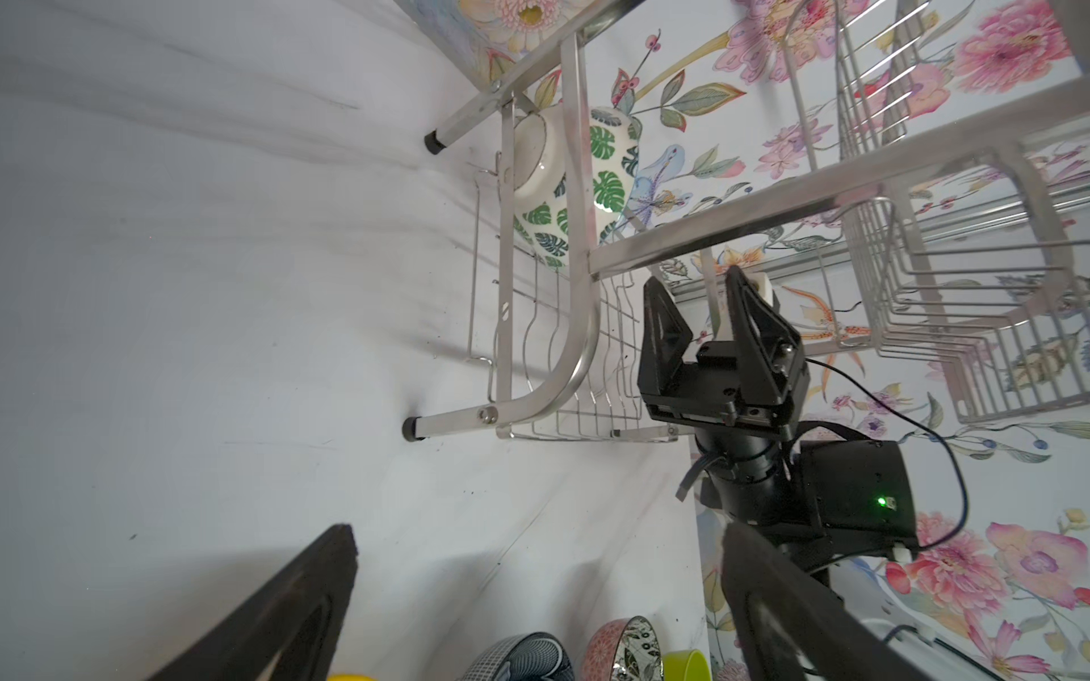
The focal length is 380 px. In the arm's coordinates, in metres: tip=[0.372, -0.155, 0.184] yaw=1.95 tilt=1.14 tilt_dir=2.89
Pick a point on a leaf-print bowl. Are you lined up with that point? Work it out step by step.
Leaf-print bowl: at (539, 131)
Where the gripper would land if lowered straight down: (261, 520)
Error right in the picture ≈ 0.078 m
Error up in the picture ≈ 0.230 m
Picture right, in the arm's axes = (cos(yaw), sin(yaw)) = (cos(1.95), sin(1.95)) = (-0.370, 0.929)
Picture up, in the arm's axes = (-sin(yaw), cos(yaw)) = (-0.929, -0.370)
Move = error right × picture right + error up × picture up = 0.078 × (-0.370, 0.929) + 0.230 × (-0.929, -0.370) = (-0.243, -0.013) m
Target = tip + move = (0.372, -0.155) + (-0.243, -0.013) = (0.129, -0.168) m
Length of the move = √((-0.243)² + (-0.013)²) = 0.243 m
Lined up (within 0.02 m)? 0.243 ≥ 0.02, so no
